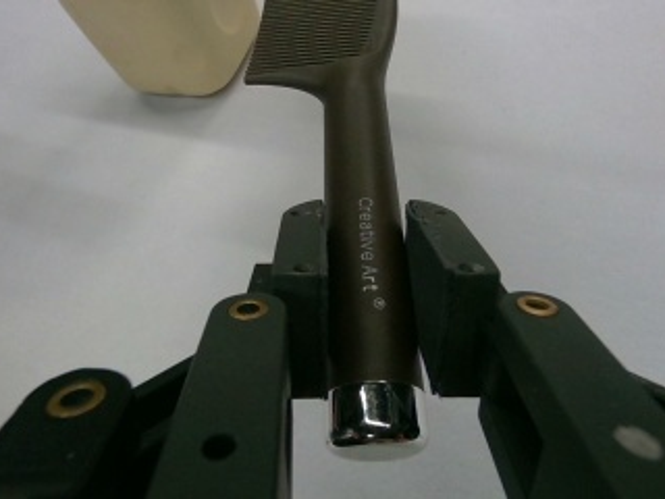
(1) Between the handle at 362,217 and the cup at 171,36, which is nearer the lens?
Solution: The handle.
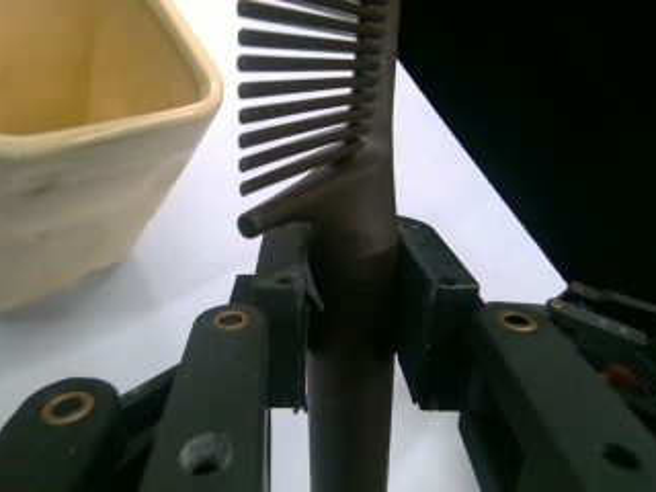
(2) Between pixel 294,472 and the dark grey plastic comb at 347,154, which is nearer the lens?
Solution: The dark grey plastic comb at 347,154.
